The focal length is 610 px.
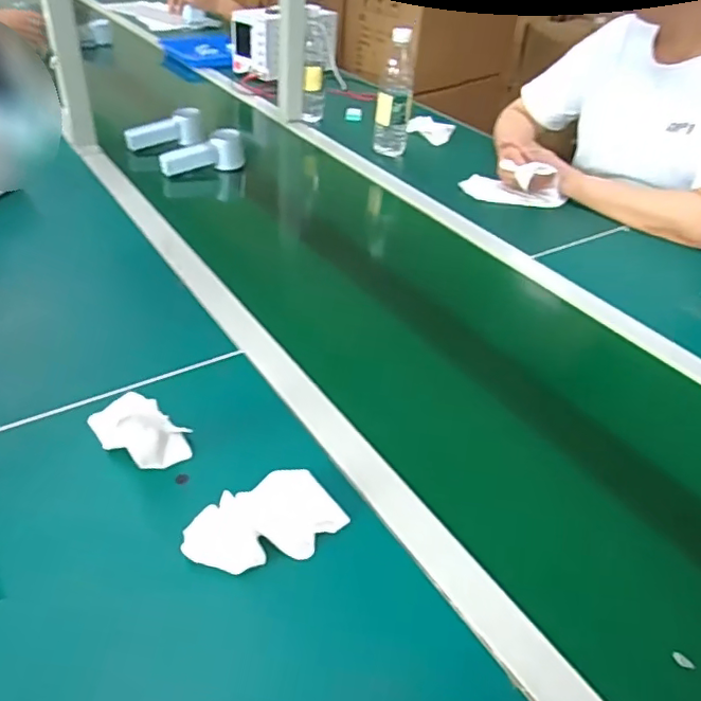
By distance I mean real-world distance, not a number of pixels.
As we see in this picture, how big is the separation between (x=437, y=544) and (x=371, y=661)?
0.348 ft

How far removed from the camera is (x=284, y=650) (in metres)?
0.431

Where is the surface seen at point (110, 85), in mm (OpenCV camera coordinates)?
(-729, -807, 1846)

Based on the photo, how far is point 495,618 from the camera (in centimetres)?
45.0

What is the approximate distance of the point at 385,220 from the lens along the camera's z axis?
1.352 meters

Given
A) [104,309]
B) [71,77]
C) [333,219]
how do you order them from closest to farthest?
1. [104,309]
2. [71,77]
3. [333,219]

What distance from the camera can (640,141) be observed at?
3.648 feet

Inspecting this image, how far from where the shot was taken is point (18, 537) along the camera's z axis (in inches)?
18.94

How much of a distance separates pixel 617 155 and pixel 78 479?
1086mm

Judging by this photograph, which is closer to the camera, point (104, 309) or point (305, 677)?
point (305, 677)

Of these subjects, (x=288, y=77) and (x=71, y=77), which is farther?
(x=288, y=77)

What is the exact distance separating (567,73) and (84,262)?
3.231 feet

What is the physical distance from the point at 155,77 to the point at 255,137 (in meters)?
0.502

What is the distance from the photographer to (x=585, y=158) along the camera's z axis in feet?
4.004

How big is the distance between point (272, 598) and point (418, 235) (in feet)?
3.248

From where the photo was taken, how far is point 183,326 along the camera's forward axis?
733mm

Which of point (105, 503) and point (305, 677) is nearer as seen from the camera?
point (305, 677)

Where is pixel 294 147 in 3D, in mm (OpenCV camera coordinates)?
(-127, -465, 1391)

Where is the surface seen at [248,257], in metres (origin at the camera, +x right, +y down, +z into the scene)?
(-0.211, -0.191, 1.251)

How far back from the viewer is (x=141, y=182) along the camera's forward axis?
119.4 cm

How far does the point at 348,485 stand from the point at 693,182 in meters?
0.851

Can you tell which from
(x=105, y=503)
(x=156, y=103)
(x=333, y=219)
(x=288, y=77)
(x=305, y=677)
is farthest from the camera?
(x=156, y=103)

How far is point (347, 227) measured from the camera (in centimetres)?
141.3
